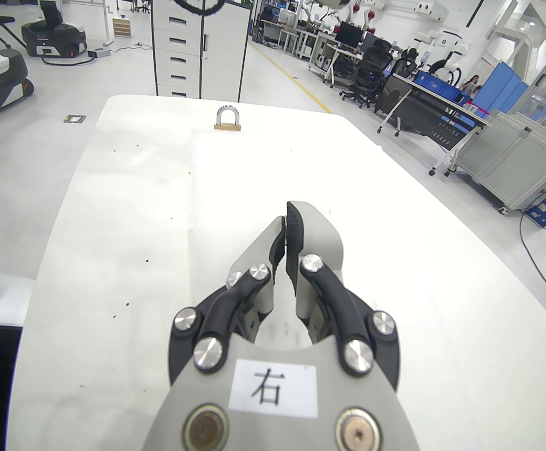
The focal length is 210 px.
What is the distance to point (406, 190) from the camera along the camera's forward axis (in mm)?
403

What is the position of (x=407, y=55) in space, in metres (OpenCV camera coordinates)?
(2.314, -2.802, 3.525)

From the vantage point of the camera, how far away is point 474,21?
4394mm

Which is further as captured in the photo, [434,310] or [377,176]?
[377,176]

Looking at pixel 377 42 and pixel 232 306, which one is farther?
pixel 377 42

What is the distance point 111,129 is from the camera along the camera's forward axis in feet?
1.074

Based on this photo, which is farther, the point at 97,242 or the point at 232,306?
the point at 97,242

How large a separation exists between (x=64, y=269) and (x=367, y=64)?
15.618 feet

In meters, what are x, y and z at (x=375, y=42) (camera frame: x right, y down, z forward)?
(1.762, -3.077, 3.584)

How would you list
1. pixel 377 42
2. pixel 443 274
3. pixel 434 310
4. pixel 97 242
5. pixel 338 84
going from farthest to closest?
pixel 338 84 → pixel 377 42 → pixel 443 274 → pixel 434 310 → pixel 97 242

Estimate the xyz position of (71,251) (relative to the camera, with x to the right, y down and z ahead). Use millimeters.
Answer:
(-199, 38, 179)

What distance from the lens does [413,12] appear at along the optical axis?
478.9 centimetres

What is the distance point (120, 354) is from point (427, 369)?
260 millimetres

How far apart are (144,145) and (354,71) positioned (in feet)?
16.515

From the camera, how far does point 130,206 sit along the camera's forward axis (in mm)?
231

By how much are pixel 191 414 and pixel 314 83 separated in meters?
4.867

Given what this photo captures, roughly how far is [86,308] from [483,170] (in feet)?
11.796

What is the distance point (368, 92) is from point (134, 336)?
479.0cm

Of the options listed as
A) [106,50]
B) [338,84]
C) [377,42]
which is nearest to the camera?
[106,50]

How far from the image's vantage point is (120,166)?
271 millimetres

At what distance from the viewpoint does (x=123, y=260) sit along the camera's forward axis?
7.34 inches

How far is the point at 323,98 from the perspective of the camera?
3488 millimetres

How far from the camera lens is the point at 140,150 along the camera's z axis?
0.303 metres
